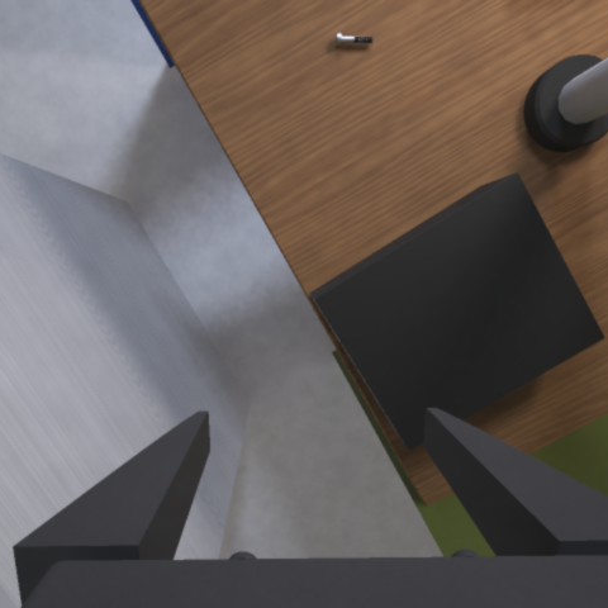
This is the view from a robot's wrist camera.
The separation between the fingertips and the box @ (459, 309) measures 0.281 m.
The straight-line distance between the gripper tips and the bolt is 0.403 m.
Right now, pixel (378, 232) is 0.320 m from the gripper tips.
Reaching pixel (345, 37) means the fingers travel 0.052 m to the right, 0.273 m up and 0.292 m forward.
